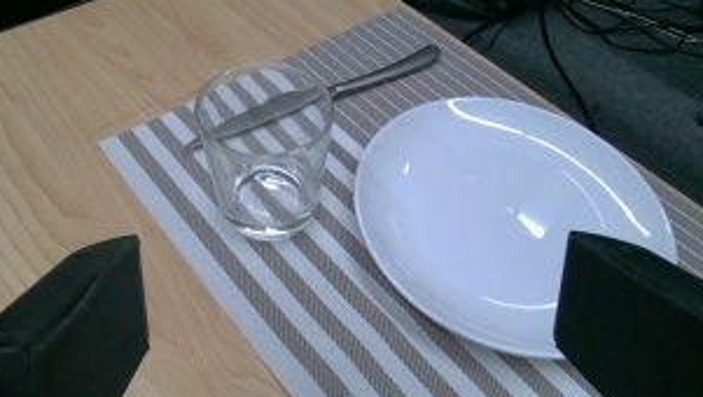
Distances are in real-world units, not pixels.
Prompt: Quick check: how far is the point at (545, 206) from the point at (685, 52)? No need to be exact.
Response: About 160 centimetres.

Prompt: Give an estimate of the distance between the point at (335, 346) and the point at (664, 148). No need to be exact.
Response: About 137 centimetres.

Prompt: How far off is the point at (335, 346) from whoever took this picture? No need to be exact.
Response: About 28 centimetres.

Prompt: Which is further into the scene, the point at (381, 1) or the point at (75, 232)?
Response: The point at (381, 1).

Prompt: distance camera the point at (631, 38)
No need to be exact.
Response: About 163 centimetres.

